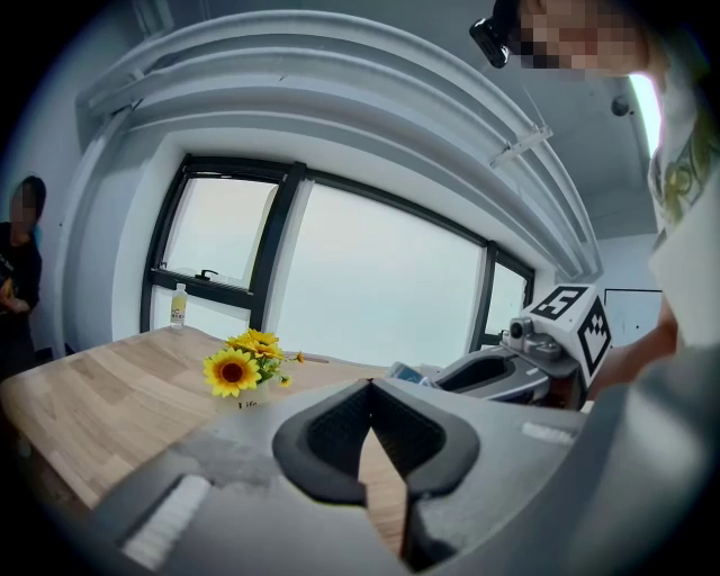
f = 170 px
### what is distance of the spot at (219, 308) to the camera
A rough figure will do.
About 85cm

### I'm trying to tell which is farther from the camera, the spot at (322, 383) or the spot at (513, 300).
The spot at (513, 300)

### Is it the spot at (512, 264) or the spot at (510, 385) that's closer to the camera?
The spot at (510, 385)

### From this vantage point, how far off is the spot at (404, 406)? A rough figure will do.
About 7cm

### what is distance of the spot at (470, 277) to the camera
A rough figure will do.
About 129cm

